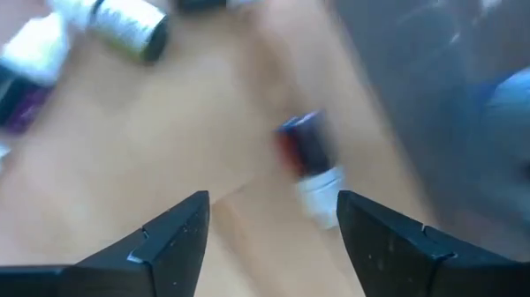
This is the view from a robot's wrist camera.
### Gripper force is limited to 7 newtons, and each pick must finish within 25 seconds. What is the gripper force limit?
7 newtons

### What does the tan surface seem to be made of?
It seems to be made of wood.

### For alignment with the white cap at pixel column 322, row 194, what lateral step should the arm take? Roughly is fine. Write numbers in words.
two centimetres right

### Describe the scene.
A blurry view shows a small dark and white item with a reddish edge lying on a tan, wood-like surface, with two black gripper fingers at the bottom. More small items in white, green and purple tones sit toward the upper left. A dark grey area fills the right side, with a pale blue blur at its edge.

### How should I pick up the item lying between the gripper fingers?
Line the fingers up across its narrow sides and close them gently so it doesn't roll away.

